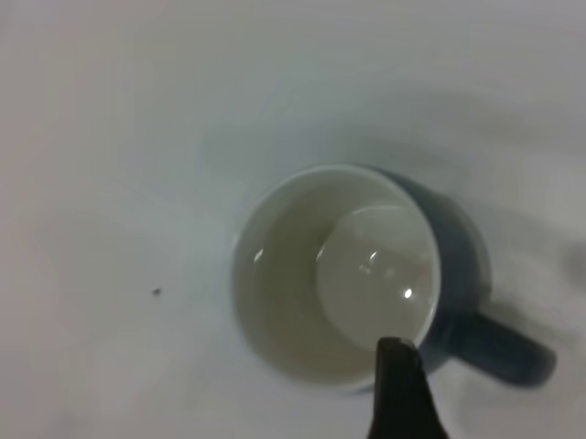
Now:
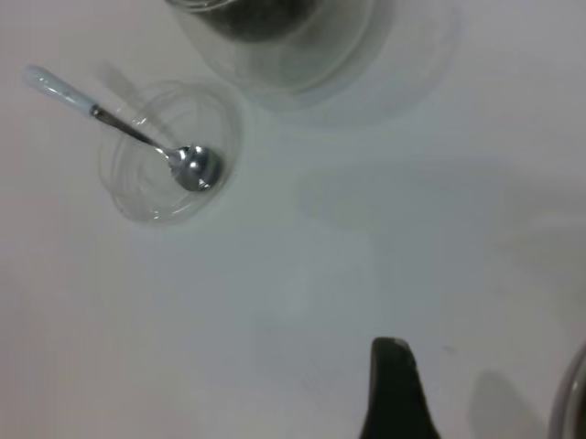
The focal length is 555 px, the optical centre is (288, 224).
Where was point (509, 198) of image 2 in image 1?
[46, 77]
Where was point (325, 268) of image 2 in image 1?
out of view
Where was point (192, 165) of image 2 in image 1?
out of view
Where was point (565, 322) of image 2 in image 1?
[78, 132]
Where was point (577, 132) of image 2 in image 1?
[69, 28]
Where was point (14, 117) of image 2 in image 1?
out of view
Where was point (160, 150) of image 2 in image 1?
out of view
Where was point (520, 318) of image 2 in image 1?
[61, 139]
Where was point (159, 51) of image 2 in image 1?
out of view
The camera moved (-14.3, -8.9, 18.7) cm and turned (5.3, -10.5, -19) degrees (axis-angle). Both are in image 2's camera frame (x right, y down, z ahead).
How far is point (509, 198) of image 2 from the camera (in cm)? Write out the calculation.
Match in image 1: (46, 77)
Lens distortion: small
Corrected for the turn = (46, 77) rotated by (-5.3, 10.5, 19) degrees = (209, 87)
Disparity in x = 209 - 509 = -300 px
Pixels from centre = 209 - 288 = -79 px
Depth = (focal length * move right - pixels from centre * move ahead) / disparity = (555 * (-14.3) - (-79) * 18.7) / (-300) = (-7936.5 - (-1477.3)) / (-300) = -6459.2 / (-300) = 21.5 cm
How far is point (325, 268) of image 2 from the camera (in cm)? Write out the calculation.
Match in image 1: out of view, so can't triangulate
Estimated depth ~ 24.9 cm
